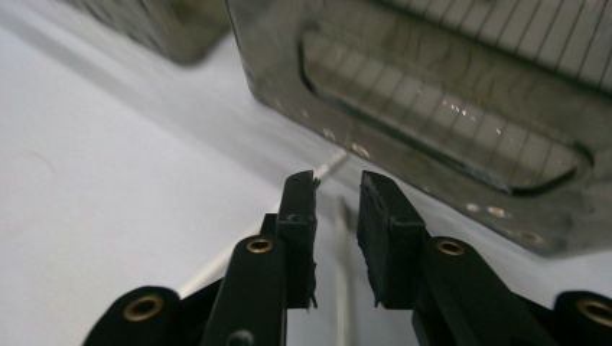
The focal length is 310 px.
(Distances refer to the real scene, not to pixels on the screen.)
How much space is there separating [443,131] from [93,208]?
0.458 feet

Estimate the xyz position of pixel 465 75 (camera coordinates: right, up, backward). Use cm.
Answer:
(3.8, 2.3, -7.3)

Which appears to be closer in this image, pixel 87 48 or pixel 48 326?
pixel 48 326

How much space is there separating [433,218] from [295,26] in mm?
90

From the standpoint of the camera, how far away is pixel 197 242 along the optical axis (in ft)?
0.411

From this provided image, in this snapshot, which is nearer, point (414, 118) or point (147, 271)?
point (414, 118)

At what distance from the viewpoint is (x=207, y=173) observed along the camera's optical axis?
13.7cm

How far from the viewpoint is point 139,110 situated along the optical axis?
0.150 meters

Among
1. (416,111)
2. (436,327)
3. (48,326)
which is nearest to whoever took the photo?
(436,327)

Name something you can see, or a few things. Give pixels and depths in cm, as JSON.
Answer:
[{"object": "thin white stick", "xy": [331, 165], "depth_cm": 13.7}]

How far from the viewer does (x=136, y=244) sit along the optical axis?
0.126 metres

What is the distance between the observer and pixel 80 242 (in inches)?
4.98

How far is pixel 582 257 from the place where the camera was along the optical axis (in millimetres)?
120

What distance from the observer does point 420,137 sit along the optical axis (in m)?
0.103

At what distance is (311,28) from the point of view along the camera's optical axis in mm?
89

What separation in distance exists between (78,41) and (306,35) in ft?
0.486

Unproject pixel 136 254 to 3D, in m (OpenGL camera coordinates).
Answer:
(-0.067, -0.032, -0.124)

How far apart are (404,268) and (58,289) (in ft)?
0.424
